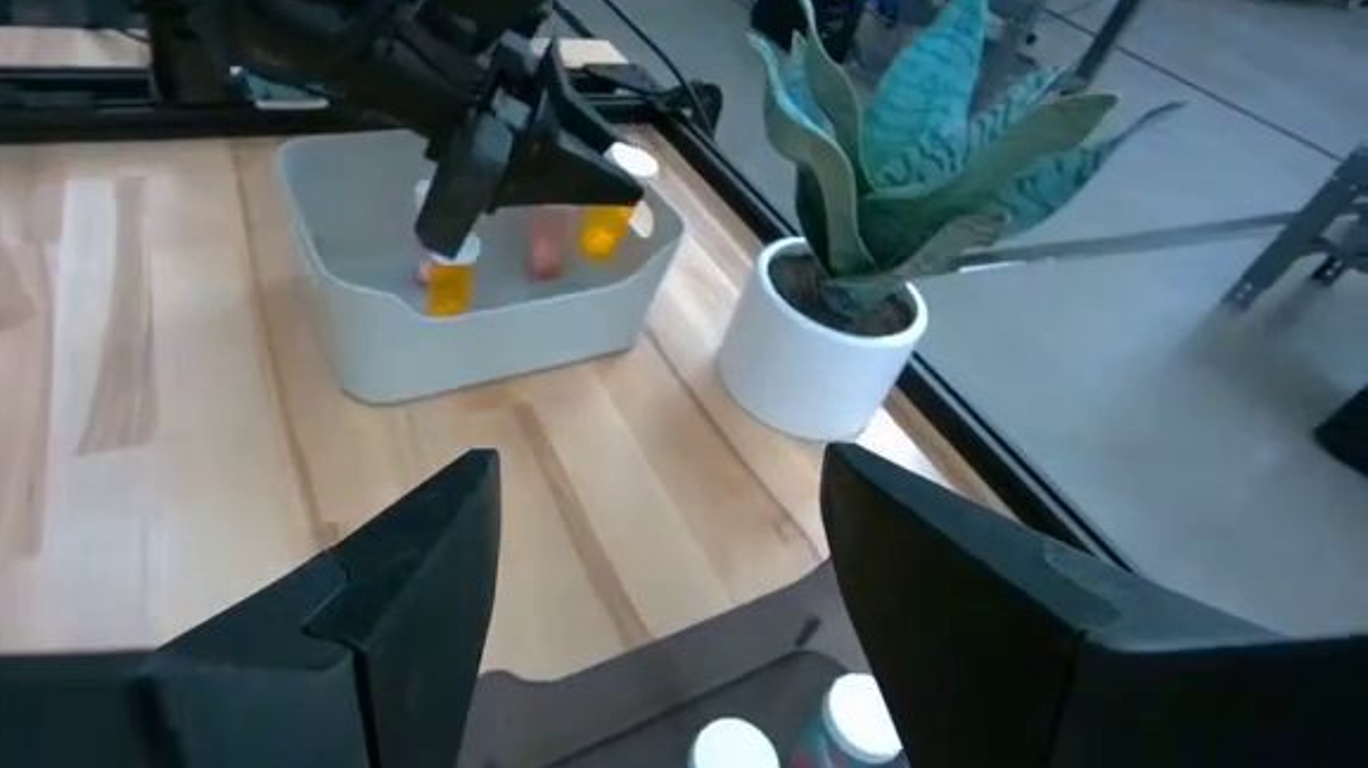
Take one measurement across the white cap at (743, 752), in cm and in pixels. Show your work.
Actual span ≈ 2.5 cm
Edge pixels: (691, 752), (774, 752)
Span in the image = 774 - 691 = 83 px
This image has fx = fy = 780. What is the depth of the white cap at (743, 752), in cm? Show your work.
Depth = focal length * actual span / span in the image = 780 * 2.5 / 83 = 23.5 cm
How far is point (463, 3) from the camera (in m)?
0.33
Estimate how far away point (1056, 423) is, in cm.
190.5
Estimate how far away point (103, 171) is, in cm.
49.3
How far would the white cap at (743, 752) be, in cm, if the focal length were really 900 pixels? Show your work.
Depth = focal length * actual span / span in the image = 900 * 2.5 / 83 = 27.1 cm
